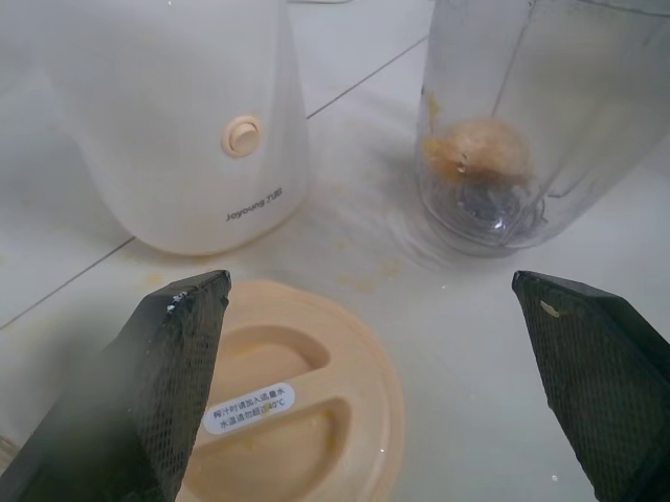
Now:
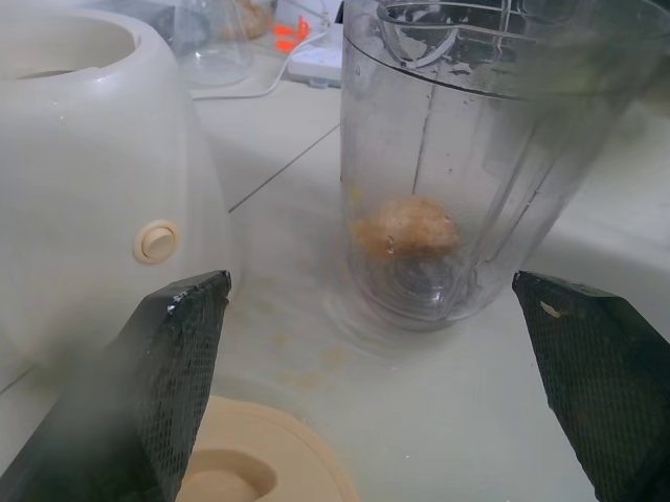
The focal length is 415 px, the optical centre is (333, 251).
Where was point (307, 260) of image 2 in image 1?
[376, 174]
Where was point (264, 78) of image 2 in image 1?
out of view
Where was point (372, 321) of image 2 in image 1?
[430, 240]
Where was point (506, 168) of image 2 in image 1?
[596, 98]
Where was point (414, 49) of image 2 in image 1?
out of view
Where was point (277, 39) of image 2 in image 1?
out of view
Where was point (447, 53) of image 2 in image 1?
out of view
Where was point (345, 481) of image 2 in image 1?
[385, 371]
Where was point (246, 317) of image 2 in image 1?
[313, 220]
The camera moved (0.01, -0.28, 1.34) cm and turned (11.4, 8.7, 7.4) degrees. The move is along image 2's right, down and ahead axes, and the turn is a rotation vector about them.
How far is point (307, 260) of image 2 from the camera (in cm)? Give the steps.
Match in image 1: (376, 174)
Lens distortion: small
Corrected for the turn = (376, 174) rotated by (-11.4, -8.7, -7.4) degrees = (308, 257)
Disparity in y = 257 - 260 = -3 px, too small to triangulate
Depth by eye ≈ 29.8 cm
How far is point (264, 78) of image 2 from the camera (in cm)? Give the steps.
Match in image 1: out of view, so can't triangulate
Depth by eye ≈ 52.9 cm
